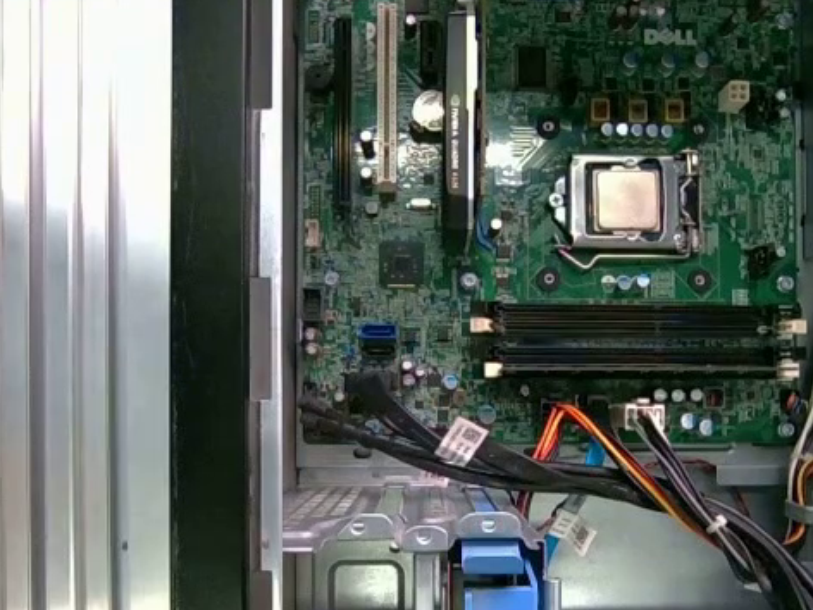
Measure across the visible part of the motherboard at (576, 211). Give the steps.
Actual size ≈ 24.4 cm
Opposite edges: (304, 211), (796, 211)
Size in pixels = 796 - 304 = 492 px
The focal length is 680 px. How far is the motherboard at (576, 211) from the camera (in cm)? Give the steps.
Distance from the camera = focal length · actual size / size in pixels = 680 · 24.4 / 492 = 33.7 cm
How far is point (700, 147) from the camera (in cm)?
33.6
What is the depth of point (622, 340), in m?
0.33
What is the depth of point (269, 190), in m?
0.18
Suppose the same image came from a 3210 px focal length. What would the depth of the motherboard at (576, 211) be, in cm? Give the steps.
Distance from the camera = focal length · actual size / size in pixels = 3210 · 24.4 / 492 = 159.2 cm
